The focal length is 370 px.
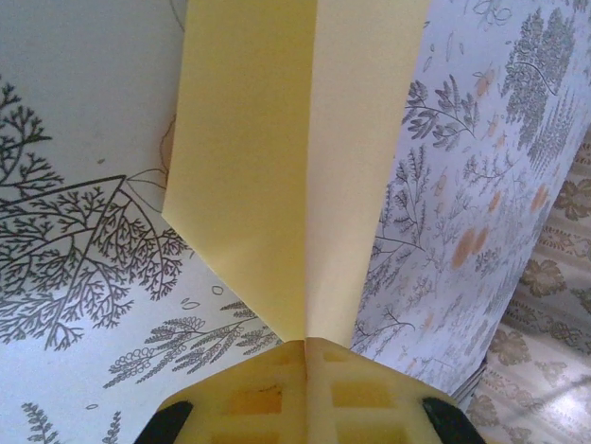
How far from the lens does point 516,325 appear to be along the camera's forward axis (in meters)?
0.628

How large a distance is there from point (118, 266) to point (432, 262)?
0.739ft

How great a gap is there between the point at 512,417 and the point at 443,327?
0.443m

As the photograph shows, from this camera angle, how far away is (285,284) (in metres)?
0.097

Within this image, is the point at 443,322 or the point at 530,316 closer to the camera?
the point at 443,322

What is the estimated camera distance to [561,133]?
0.412 metres

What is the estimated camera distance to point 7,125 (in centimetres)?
7.1

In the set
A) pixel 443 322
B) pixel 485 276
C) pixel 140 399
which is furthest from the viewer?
pixel 485 276

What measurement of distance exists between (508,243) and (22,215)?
18.18 inches

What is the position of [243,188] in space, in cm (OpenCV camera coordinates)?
(-1.3, -0.8, 9.1)

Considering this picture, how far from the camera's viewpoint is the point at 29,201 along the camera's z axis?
7.9cm

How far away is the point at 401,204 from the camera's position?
0.651 feet

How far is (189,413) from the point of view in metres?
0.060

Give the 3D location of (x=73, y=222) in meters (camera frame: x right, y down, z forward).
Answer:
(-0.052, 0.000, 0.086)

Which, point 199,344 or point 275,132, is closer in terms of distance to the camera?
point 275,132

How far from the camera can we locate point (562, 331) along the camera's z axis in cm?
58.4

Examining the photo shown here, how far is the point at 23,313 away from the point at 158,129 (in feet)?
0.176

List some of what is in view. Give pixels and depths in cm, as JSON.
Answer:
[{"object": "yellow paper", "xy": [278, 137], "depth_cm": 8.6}]
